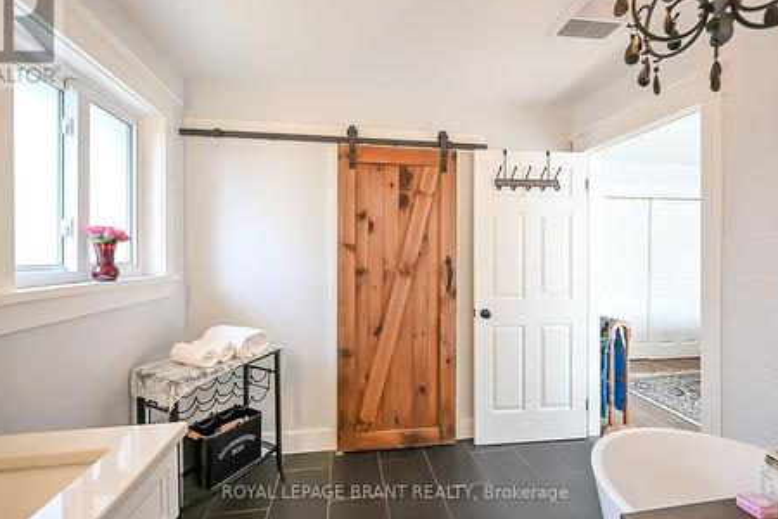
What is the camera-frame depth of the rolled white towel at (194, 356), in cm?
189.1
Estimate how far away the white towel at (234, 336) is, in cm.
211.4
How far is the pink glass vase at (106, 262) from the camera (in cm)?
157.5
